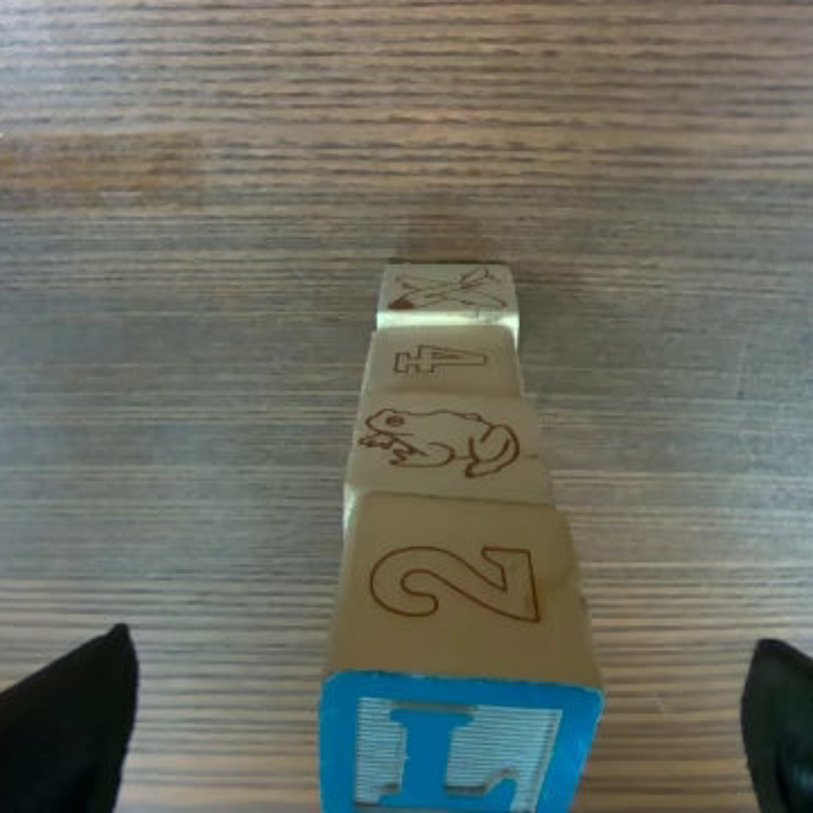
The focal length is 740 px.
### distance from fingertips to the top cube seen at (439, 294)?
About 8.9 cm from the top cube seen at (439, 294).

